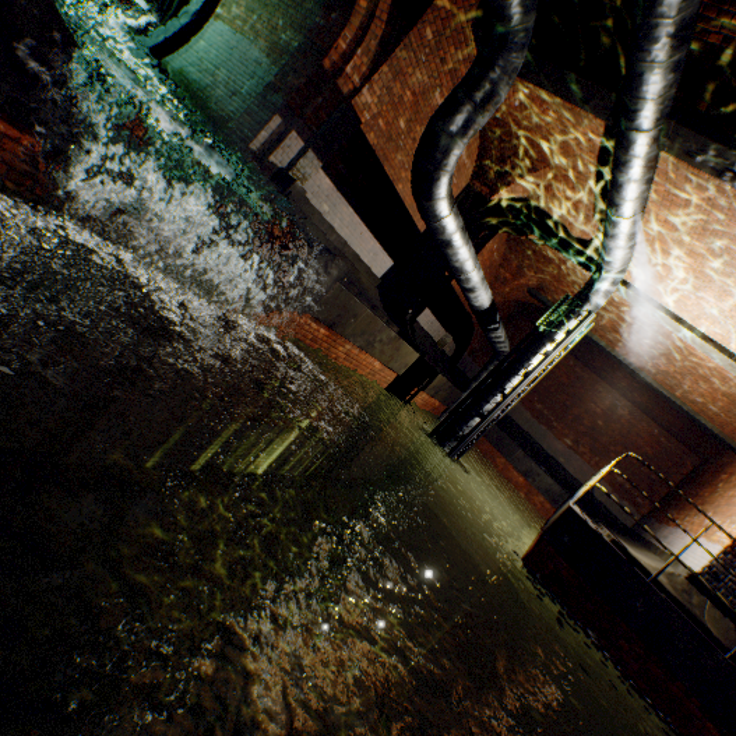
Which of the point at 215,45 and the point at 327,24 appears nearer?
the point at 327,24

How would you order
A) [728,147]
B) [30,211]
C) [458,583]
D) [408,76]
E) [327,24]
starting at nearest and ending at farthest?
1. [30,211]
2. [728,147]
3. [327,24]
4. [408,76]
5. [458,583]

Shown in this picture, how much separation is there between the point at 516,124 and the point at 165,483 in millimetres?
9499

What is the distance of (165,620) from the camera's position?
6445 millimetres

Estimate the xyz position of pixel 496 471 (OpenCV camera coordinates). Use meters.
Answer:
(5.05, 4.04, 17.10)

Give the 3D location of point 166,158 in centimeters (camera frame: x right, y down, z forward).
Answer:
(-232, -243, 540)

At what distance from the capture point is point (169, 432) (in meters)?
7.17

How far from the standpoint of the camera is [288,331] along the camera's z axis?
7280 mm

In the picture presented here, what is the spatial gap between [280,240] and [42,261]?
2.46 metres

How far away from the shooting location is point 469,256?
27.5 feet

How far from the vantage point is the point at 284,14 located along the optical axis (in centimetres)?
873

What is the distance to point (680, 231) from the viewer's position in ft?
24.6

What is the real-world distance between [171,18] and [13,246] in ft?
31.5

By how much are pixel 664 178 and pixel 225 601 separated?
32.0 ft

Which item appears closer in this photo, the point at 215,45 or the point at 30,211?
the point at 30,211

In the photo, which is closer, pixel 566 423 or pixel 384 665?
pixel 384 665

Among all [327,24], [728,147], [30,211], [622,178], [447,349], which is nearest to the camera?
[30,211]

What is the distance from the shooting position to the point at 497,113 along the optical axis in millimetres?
9214

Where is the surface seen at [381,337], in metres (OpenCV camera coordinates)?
(0.31, -0.62, 9.14)

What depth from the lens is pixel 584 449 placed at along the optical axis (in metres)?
18.0

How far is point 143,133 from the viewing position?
4.10m

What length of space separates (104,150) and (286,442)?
674 centimetres

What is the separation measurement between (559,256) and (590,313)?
3389 millimetres
